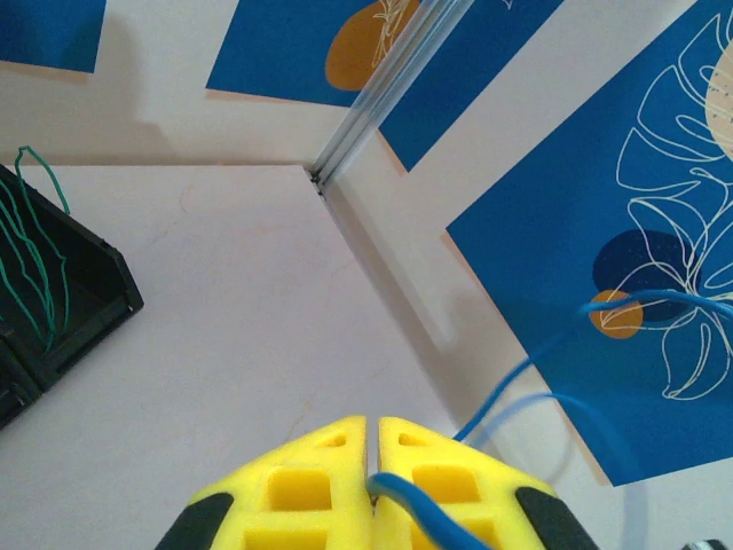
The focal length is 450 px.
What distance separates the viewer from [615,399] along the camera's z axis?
56.5cm

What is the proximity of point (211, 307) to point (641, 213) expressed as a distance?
516 millimetres

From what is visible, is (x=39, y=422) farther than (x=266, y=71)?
No

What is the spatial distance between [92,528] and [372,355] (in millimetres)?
373

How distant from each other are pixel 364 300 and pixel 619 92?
426 millimetres

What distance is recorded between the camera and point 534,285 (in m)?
0.614

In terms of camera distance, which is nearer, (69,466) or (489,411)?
(69,466)

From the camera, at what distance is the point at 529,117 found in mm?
581

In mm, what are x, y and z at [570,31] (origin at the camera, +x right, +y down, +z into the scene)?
(242, -289, 530)

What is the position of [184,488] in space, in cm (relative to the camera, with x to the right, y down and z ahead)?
(-17.2, 20.2, 42.1)

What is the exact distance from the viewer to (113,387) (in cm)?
43.4

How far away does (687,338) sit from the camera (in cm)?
50.3

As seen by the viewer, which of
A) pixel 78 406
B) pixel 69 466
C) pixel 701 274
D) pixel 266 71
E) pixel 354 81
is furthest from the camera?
pixel 354 81

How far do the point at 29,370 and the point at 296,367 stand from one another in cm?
27.6

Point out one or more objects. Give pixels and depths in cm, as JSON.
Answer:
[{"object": "black tray", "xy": [97, 292], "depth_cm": 46.4}]

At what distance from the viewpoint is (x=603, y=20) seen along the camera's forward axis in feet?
1.661

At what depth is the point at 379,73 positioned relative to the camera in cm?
69.1

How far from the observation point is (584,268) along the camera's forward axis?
565 mm
